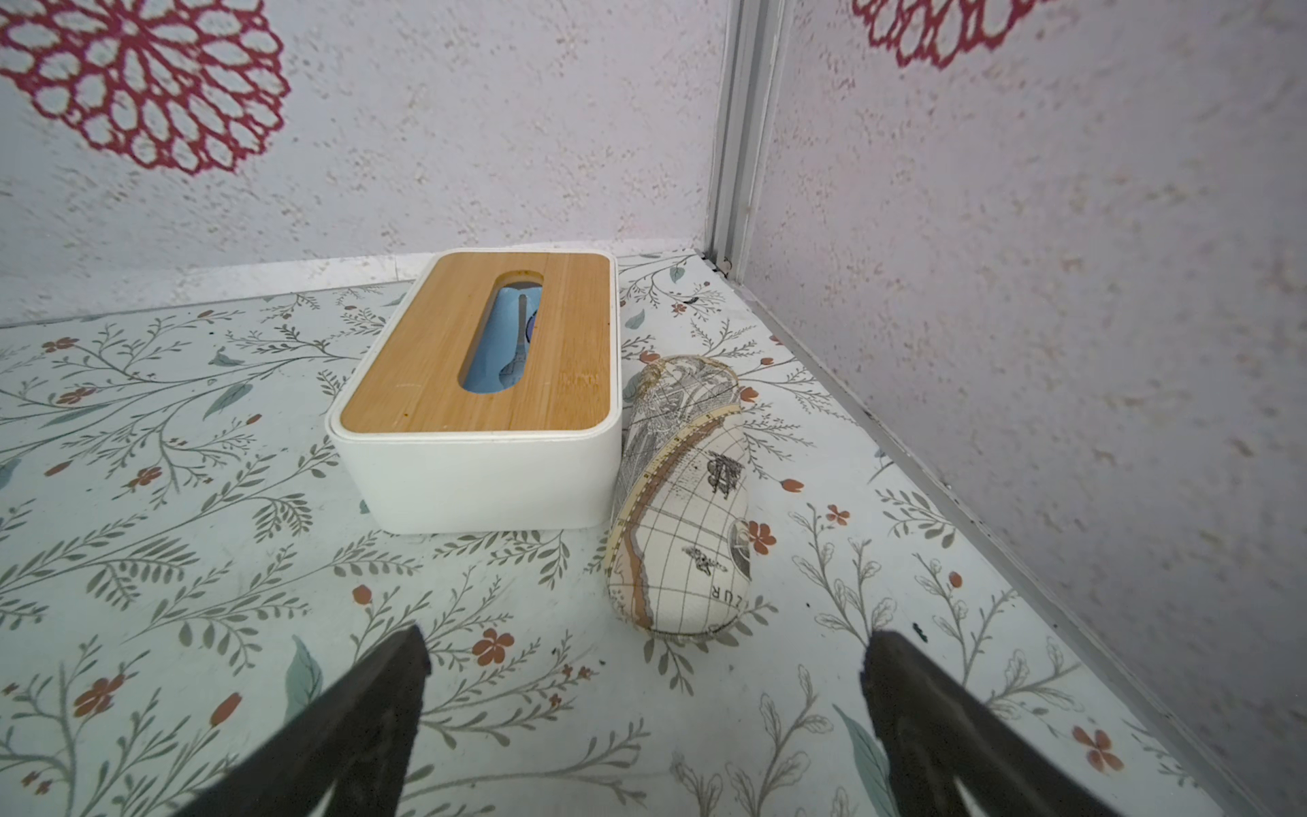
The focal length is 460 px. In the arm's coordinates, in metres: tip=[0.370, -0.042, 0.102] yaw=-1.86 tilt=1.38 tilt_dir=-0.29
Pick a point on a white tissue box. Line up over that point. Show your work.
White tissue box: pixel (480, 395)
Spot straight below the gripper: (643, 798)
Error right in the image ~ -0.073 m
Error up in the image ~ 0.118 m
Image right, in the arm's axes = (cos(yaw), sin(yaw)) = (cos(-1.86), sin(-1.86)) = (-0.285, -0.958)
Image up, in the arm's axes = (-sin(yaw), cos(yaw)) = (0.958, -0.285)
Move = error right * image right + error up * image up = -0.073 * (-0.285, -0.958) + 0.118 * (0.958, -0.285) = (0.134, 0.036) m
Target = tip + move = (0.370, -0.042) + (0.134, 0.036) = (0.504, -0.006) m
Length of the move = sqrt(0.134**2 + 0.036**2) = 0.139 m
Already lined up (within 0.02 m)? 0.139 >= 0.02, so no
